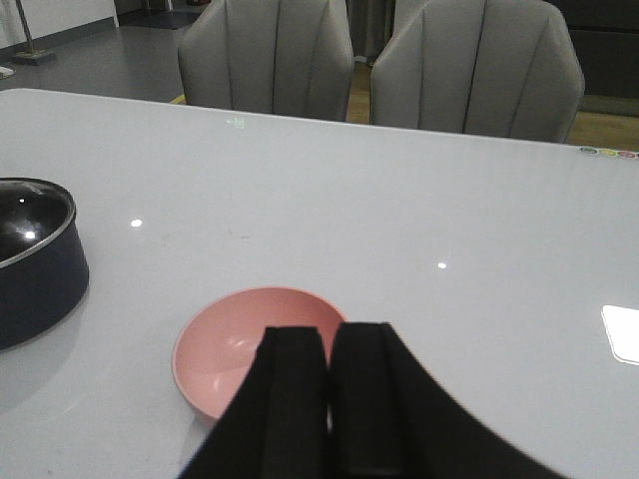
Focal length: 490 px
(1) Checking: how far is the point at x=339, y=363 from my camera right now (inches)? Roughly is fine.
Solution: That's 4 in.
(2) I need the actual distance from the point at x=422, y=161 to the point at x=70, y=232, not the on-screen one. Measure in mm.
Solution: approx 506 mm
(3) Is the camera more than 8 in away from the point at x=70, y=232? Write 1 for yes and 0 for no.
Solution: 1
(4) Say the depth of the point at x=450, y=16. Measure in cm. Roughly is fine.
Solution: Estimated at 114 cm.
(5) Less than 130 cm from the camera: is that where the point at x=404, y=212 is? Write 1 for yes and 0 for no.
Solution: 1
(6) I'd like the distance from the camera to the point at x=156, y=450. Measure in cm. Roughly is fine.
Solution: Maybe 36 cm.
